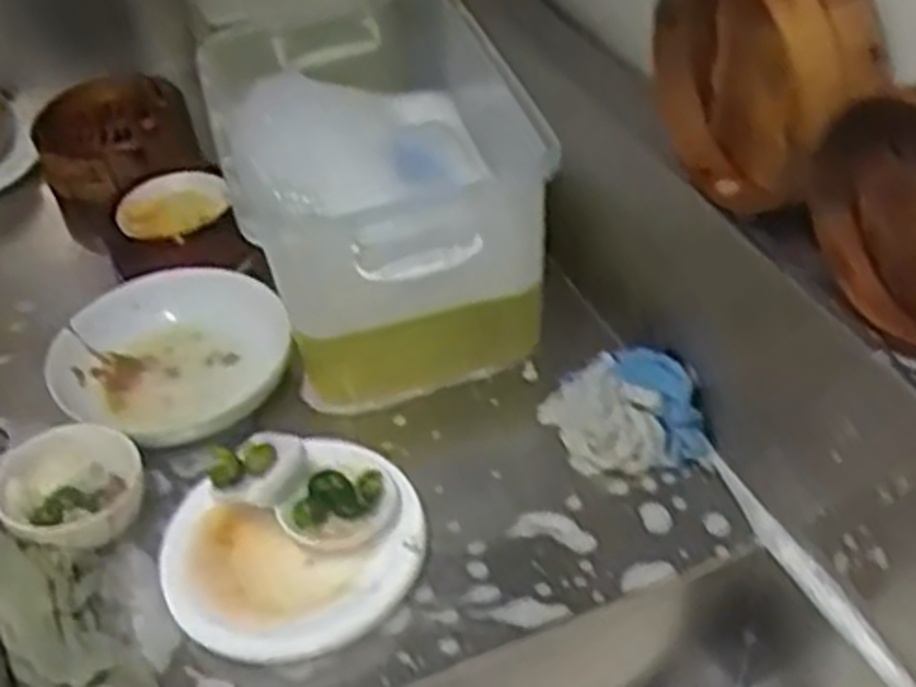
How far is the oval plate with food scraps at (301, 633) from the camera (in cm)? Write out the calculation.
Edges: (159, 551), (426, 551)
True span ≈ 19.6 cm
Span in pixels = 426 − 159 = 267 px
Focal length ≈ 1130 px
Depth = focal length × true span / span in pixels = 1130 × 19.6 / 267 = 83.0 cm
